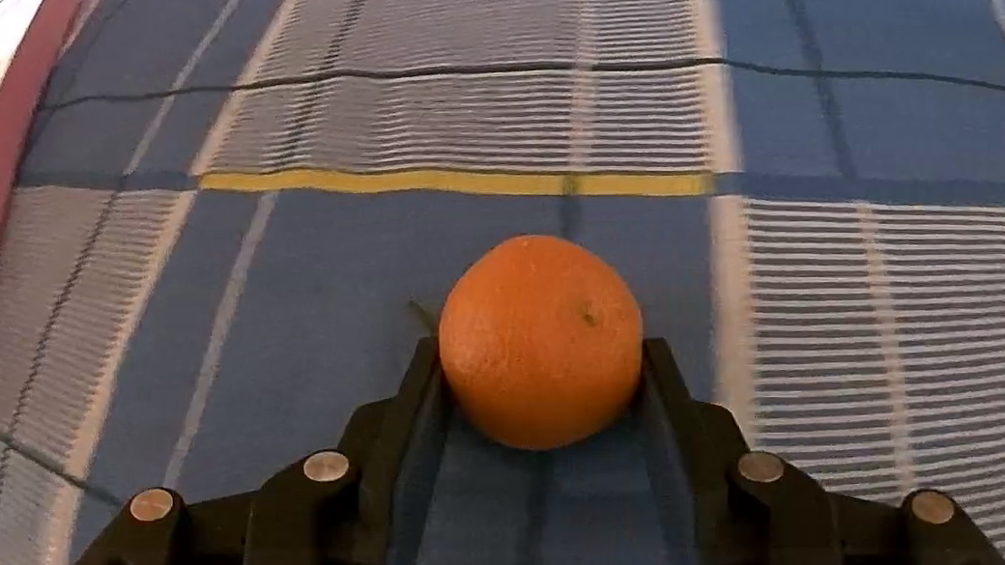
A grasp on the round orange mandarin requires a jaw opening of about four centimetres.
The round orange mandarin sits ten centimetres from the camera.
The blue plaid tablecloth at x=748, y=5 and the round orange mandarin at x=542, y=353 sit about fifteen centimetres from each other.
